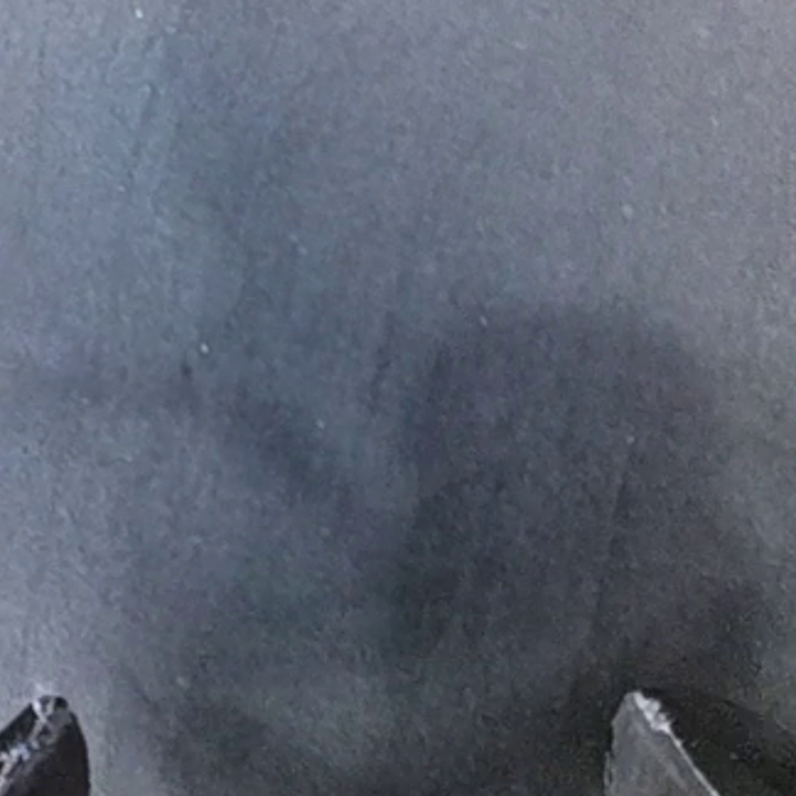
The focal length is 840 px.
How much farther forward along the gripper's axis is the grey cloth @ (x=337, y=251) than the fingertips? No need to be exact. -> ~4 centimetres
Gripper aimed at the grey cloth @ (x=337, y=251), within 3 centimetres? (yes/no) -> No
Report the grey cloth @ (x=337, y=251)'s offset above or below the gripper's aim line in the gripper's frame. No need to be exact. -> Up 5 centimetres
